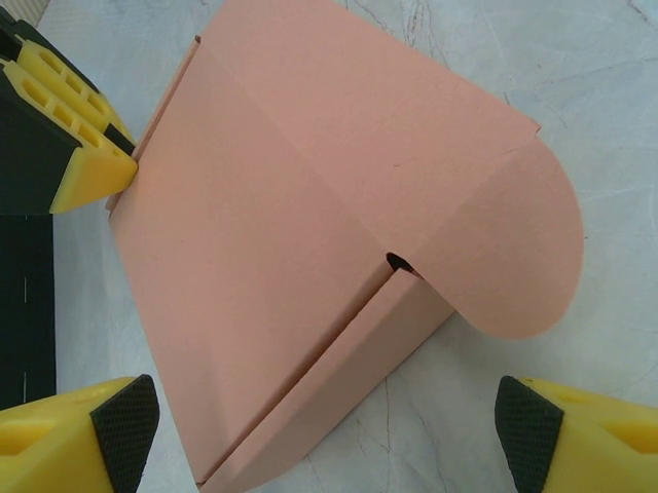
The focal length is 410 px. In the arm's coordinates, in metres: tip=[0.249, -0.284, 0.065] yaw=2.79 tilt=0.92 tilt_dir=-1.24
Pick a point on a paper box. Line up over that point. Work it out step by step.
Paper box: pixel (332, 195)
Going straight down, the gripper lands at: (425, 380)
Error right in the picture: about -0.002 m
Error up in the picture: about 0.052 m
Picture right, in the arm's axes = (cos(yaw), sin(yaw)) = (cos(2.79), sin(2.79)) = (-0.939, 0.344)
Picture up, in the arm's axes = (-sin(yaw), cos(yaw)) = (-0.344, -0.939)
Move = error right * picture right + error up * picture up = -0.002 * (-0.939, 0.344) + 0.052 * (-0.344, -0.939) = (-0.016, -0.050) m
Target = tip + move = (0.249, -0.284) + (-0.016, -0.050) = (0.233, -0.334) m
Distance to move = sqrt((-0.016)^2 + (-0.050)^2) = 0.052 m
Already lined up (within 0.02 m)? 0.052 >= 0.02, so no
